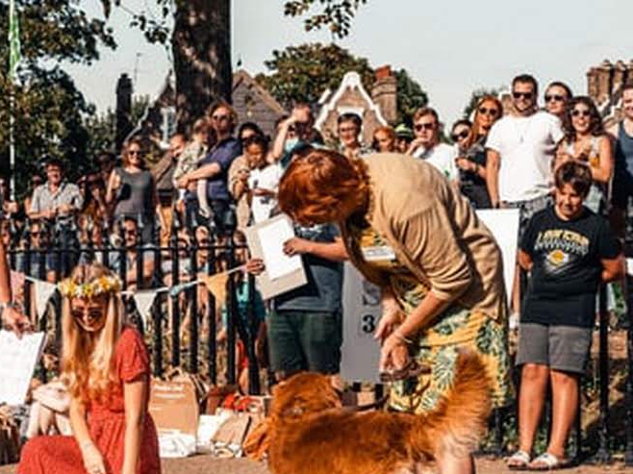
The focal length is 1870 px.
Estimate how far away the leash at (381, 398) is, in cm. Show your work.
Opposite edges: (342, 403), (431, 371)
Actual size ≈ 36.8 cm
Size in pixels = √((431 − 342)² + (403 − 371)²) = 95 px
Distance from the camera = focal length × actual size / size in pixels = 1870 × 36.8 / 95 = 724.4 cm
